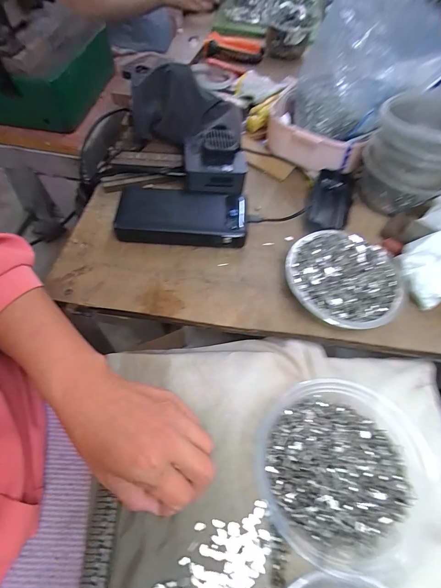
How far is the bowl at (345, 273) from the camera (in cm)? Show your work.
Opposite edges: (286, 281), (405, 281)
Physical size ≈ 12.9 cm
Apparent size = 405 − 286 = 119 px
Focal length ≈ 300 px
Distance = focal length × physical size ÷ apparent size = 300 × 12.9 ÷ 119 = 32.5 cm
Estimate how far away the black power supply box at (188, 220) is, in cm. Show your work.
Opposite edges: (116, 214), (247, 222)
Physical size ≈ 15.8 cm
Apparent size = √((247 − 116)² + (222 − 214)²) = 131 px
Distance = focal length × physical size ÷ apparent size = 300 × 15.8 ÷ 131 = 36.2 cm
